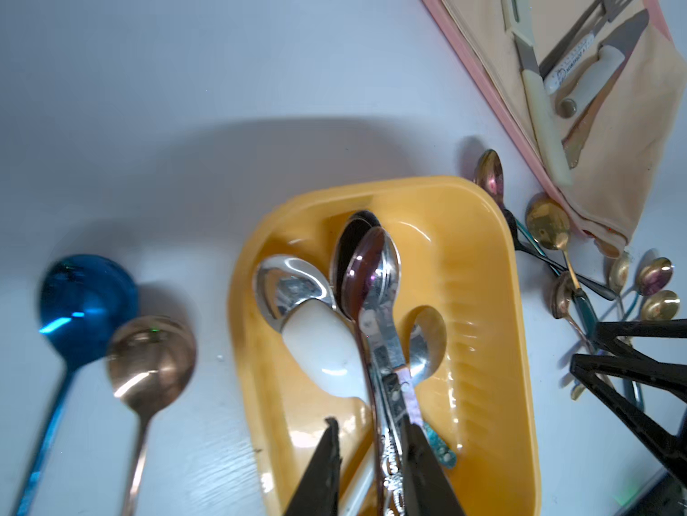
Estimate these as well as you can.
Operator: Looking at this image, is the gripper to the left of the gold spoon @ column 549, row 223? Write 1 for yes and 0 for no.
Robot: 1
Operator: Image-space vertical direction of the blue handle @ column 49, row 432 relative to the blue spoon @ column 88, row 302: up or down?
Robot: Down
Operator: For the gripper to distance itself from the blue handle @ column 49, row 432, does it need to move left or right?
Robot: Right
